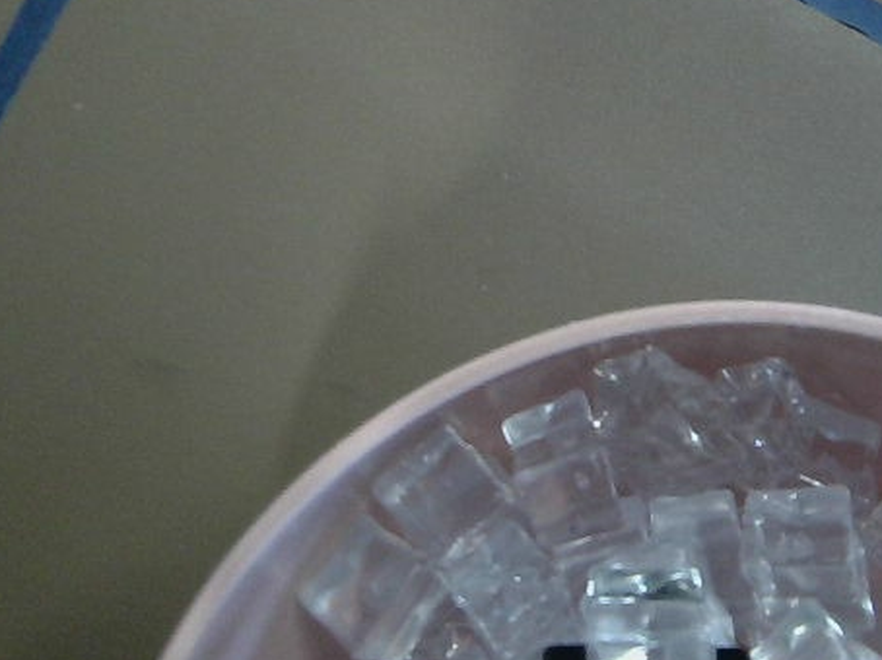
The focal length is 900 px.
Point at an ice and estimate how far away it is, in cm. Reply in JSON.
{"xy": [803, 540], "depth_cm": 18.6}
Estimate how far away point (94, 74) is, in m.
0.236
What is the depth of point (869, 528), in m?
0.193
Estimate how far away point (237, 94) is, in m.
0.238
